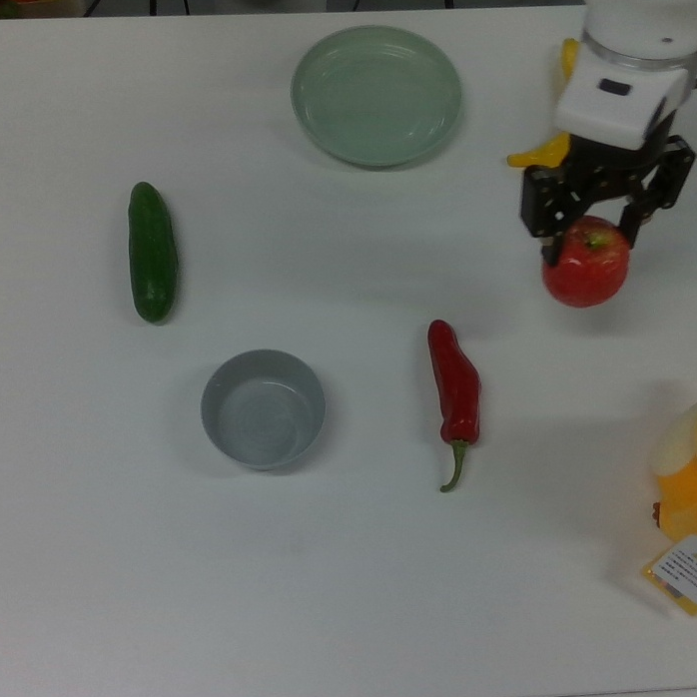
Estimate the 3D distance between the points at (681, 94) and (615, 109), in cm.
6.3
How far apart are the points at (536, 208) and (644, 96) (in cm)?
14.4
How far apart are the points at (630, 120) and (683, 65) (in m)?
0.06
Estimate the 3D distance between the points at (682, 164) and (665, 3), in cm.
19.0
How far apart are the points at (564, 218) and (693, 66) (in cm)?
16.5
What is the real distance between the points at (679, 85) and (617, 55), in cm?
5.0
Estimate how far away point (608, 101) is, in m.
0.62
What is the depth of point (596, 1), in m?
0.62
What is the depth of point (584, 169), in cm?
71.8
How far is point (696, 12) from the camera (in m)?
0.59
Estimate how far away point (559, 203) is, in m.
0.76
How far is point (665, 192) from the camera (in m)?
0.76
